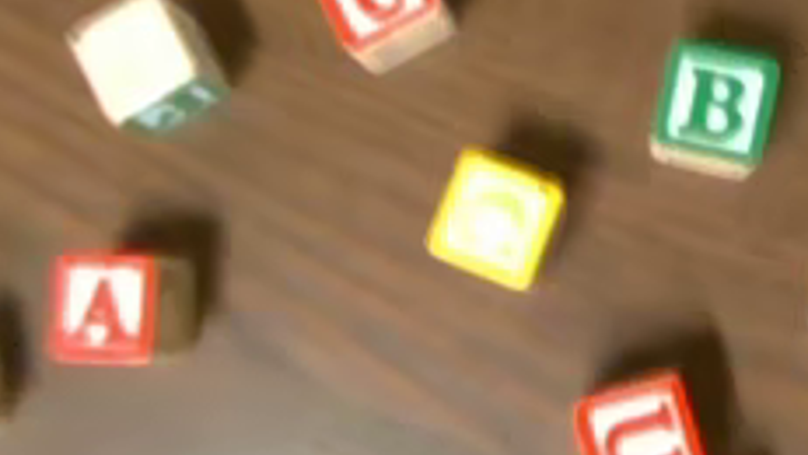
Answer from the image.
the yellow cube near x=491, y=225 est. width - 1.2 in
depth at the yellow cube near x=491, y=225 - 12.3 in
